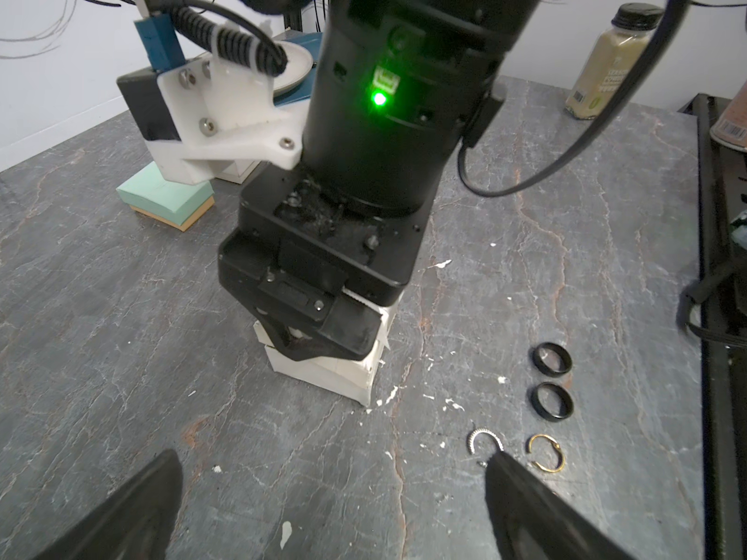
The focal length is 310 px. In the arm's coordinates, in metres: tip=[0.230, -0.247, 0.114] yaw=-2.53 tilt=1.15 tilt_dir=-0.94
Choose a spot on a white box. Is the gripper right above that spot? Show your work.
White box: pixel (327, 376)
Going straight down, the gripper lands at: (341, 503)
Error right in the image ≈ -0.008 m
Error up in the image ≈ 0.062 m
Image right, in the arm's axes = (cos(yaw), sin(yaw)) = (cos(-2.53), sin(-2.53)) = (-0.819, -0.574)
Image up, in the arm's axes = (-sin(yaw), cos(yaw)) = (0.574, -0.819)
Move = error right × image right + error up × image up = -0.008 × (-0.819, -0.574) + 0.062 × (0.574, -0.819) = (0.042, -0.046) m
Goal = tip + move = (0.230, -0.247) + (0.042, -0.046) = (0.272, -0.293) m
Length of the move = √(0.042² + (-0.046)²) = 0.062 m
Lined up (within 0.02 m)? 0.062 ≥ 0.02, so no
